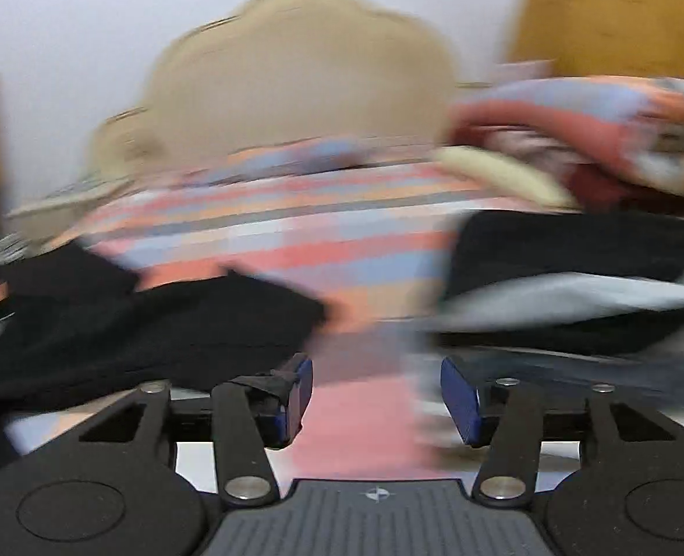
estimated depth of the spot at (x=428, y=258) - 592 mm
estimated depth of the spot at (x=179, y=390) - 347 mm
estimated depth of the spot at (x=649, y=179) - 594 mm
estimated depth of the spot at (x=385, y=291) - 506 mm
estimated depth of the spot at (x=156, y=298) - 460 mm
estimated depth of the spot at (x=227, y=360) - 379 mm
the spot at (x=667, y=271) z-depth - 211 mm
